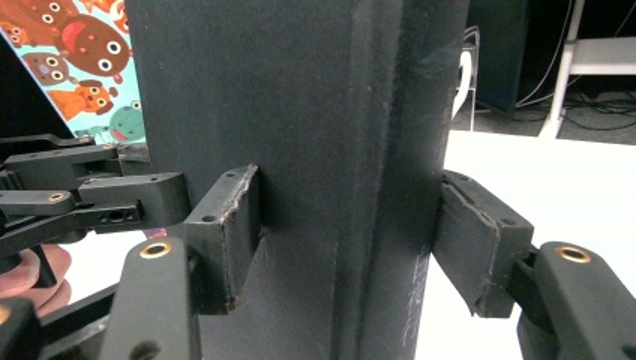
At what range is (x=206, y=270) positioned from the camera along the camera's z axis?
7.1 centimetres

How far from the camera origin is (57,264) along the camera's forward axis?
18.9 cm

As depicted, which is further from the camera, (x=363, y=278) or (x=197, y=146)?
(x=197, y=146)

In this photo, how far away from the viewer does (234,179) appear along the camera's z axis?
0.09m

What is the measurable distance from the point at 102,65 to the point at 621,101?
2251mm

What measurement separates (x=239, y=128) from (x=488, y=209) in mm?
69

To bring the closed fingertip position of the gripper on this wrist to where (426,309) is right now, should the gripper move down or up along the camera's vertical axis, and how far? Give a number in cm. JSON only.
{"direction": "down", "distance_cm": 8.6}

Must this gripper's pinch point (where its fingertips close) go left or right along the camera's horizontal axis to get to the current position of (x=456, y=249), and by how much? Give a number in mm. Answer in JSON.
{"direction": "right", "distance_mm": 26}

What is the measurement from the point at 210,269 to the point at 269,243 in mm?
27

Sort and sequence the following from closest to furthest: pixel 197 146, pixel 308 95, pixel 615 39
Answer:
1. pixel 308 95
2. pixel 197 146
3. pixel 615 39

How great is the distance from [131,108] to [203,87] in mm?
219

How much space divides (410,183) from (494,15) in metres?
1.72

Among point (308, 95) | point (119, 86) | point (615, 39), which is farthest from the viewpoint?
point (615, 39)

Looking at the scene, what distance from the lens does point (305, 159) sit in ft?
0.27

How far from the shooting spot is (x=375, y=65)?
6.5 cm

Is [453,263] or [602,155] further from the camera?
[602,155]

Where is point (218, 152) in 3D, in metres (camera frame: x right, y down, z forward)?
(-0.033, -0.009, 0.107)

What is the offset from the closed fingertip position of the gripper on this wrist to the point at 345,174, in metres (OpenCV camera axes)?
(-0.002, -0.008, -0.038)

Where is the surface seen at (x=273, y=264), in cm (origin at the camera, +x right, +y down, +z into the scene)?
(-1.3, 2.5, 9.8)

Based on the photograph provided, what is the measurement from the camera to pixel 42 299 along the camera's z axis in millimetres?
186

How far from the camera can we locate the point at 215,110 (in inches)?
4.06

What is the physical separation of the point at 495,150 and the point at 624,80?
75.28 inches

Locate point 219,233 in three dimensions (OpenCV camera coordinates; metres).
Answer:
(-0.021, 0.011, 0.070)

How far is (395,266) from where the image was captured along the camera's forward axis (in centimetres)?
8.2

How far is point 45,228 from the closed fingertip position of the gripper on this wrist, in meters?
0.12

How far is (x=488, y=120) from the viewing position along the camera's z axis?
1.70 metres

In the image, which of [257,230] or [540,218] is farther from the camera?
[540,218]
